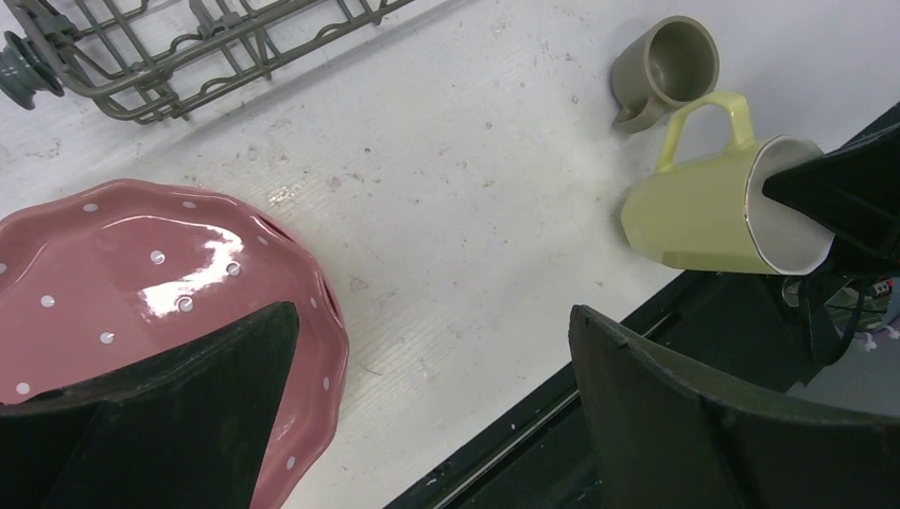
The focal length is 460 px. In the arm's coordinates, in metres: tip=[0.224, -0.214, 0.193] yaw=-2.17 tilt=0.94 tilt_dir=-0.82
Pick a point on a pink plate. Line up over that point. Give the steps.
Pink plate: at (141, 262)
Spot straight below the gripper: (366, 288)
Offset right in the image ≈ -0.126 m
Offset up in the image ≈ 0.017 m
Image right, in the arm's axes = (cos(yaw), sin(yaw)) = (cos(-2.17), sin(-2.17)) = (-0.564, -0.826)
Image up, in the arm's axes = (-sin(yaw), cos(yaw)) = (0.826, -0.564)
Move = offset right · image right + offset up · image up = -0.126 · (-0.564, -0.826) + 0.017 · (0.826, -0.564) = (0.085, 0.094) m
Target = tip + move = (0.224, -0.214) + (0.085, 0.094) = (0.309, -0.120) m
Distance to move = √(0.085² + 0.094²) = 0.127 m
Lined up already (within 0.02 m)? 0.127 ≥ 0.02, so no
